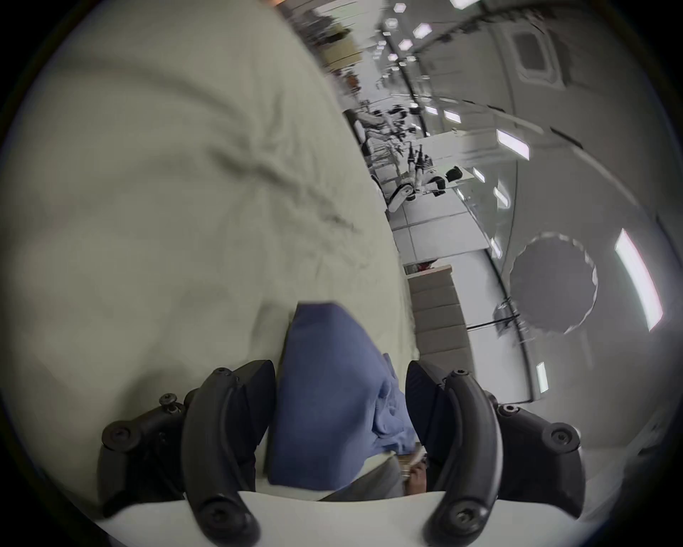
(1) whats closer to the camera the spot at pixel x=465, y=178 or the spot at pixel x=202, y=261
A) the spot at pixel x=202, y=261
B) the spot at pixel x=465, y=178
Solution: A
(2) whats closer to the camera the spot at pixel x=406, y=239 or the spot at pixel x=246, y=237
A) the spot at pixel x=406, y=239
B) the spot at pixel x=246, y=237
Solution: B
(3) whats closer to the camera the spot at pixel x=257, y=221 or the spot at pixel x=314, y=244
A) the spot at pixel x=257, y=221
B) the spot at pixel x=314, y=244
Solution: A
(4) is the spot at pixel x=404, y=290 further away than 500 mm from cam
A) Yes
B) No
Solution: A
